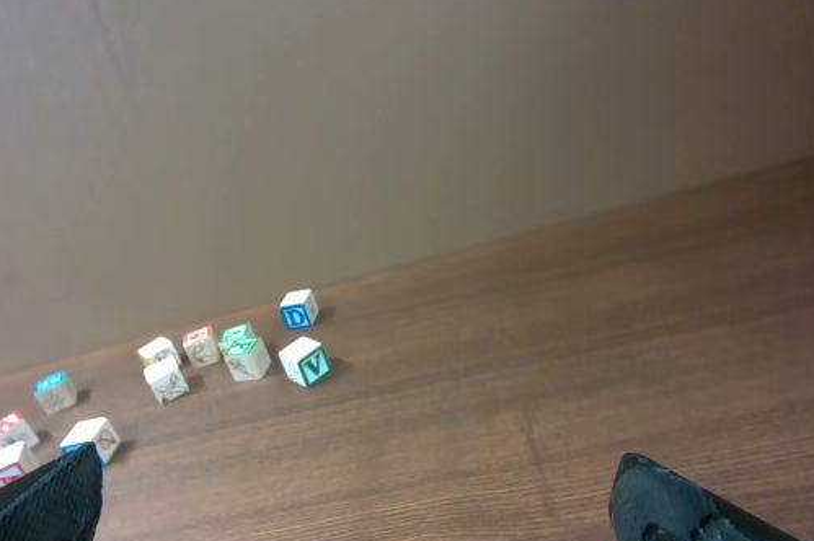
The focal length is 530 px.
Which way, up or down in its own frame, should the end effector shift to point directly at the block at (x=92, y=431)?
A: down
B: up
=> A
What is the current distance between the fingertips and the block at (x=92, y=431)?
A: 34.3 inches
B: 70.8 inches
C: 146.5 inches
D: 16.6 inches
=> D
